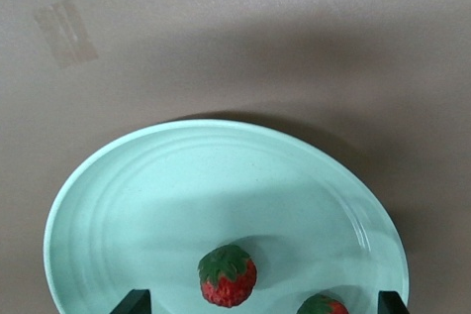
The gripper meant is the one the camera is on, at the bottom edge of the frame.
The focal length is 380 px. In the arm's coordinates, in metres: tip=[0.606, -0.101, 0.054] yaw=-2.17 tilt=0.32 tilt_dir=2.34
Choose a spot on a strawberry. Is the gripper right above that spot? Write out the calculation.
Strawberry: at (229, 268)
Going straight down, the gripper lands at: (278, 225)
Offset right in the image ≈ -0.024 m
Offset up in the image ≈ -0.013 m
Image right, in the arm's axes = (cos(yaw), sin(yaw)) = (cos(-2.17), sin(-2.17)) = (-0.564, -0.826)
Image up, in the arm's axes = (-sin(yaw), cos(yaw)) = (0.826, -0.564)
Move = offset right * image right + offset up * image up = -0.024 * (-0.564, -0.826) + (-0.013) * (0.826, -0.564) = (0.003, 0.027) m
New position = tip + move = (0.606, -0.101) + (0.003, 0.027) = (0.609, -0.074) m
Length of the move = sqrt(0.003^2 + 0.027^2) = 0.027 m
Lined up (within 0.02 m)? 0.027 >= 0.02, so no
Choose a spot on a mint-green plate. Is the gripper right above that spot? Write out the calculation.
Mint-green plate: at (178, 189)
Going straight down, the gripper lands at: (278, 225)
Offset right in the image ≈ -0.054 m
Offset up in the image ≈ 0.021 m
Image right, in the arm's axes = (cos(yaw), sin(yaw)) = (cos(-2.17), sin(-2.17)) = (-0.564, -0.826)
Image up, in the arm's axes = (-sin(yaw), cos(yaw)) = (0.826, -0.564)
Move = offset right * image right + offset up * image up = -0.054 * (-0.564, -0.826) + 0.021 * (0.826, -0.564) = (0.048, 0.033) m
New position = tip + move = (0.606, -0.101) + (0.048, 0.033) = (0.654, -0.068) m
Length of the move = sqrt(0.048^2 + 0.033^2) = 0.058 m
Lined up (within 0.02 m)? 0.058 >= 0.02, so no
